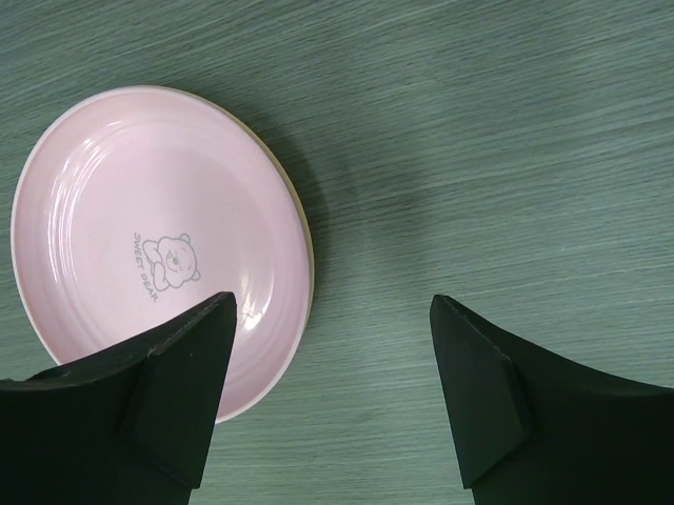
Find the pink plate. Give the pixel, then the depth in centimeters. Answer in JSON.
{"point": [126, 231], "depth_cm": 25.8}
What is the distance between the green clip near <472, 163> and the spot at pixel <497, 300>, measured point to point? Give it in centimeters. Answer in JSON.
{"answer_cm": null}
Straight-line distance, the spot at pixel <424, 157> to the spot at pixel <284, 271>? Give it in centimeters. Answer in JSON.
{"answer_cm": 10.0}
